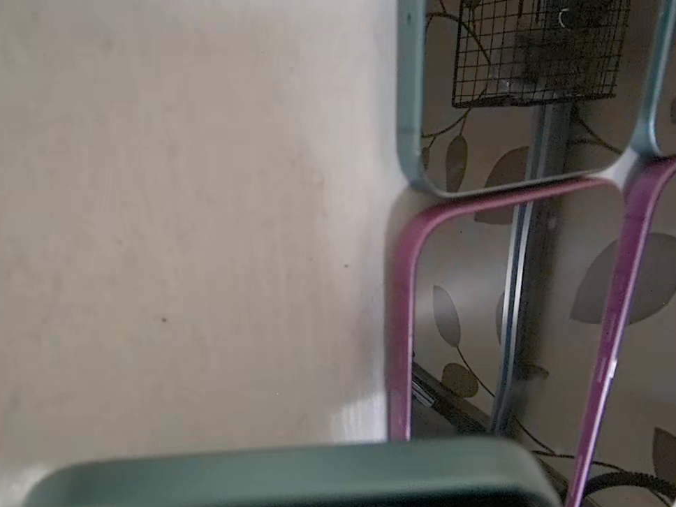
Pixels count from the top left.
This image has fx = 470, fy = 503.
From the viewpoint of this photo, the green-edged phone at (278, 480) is 0.052 metres away.
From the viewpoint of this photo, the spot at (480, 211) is 0.117 metres away.
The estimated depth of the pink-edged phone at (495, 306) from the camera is 0.129 metres.
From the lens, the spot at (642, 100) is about 0.142 metres away.
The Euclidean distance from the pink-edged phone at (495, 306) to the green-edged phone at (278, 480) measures 0.091 metres.
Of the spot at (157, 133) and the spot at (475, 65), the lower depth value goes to the spot at (157, 133).
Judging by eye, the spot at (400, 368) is 0.121 metres from the camera.
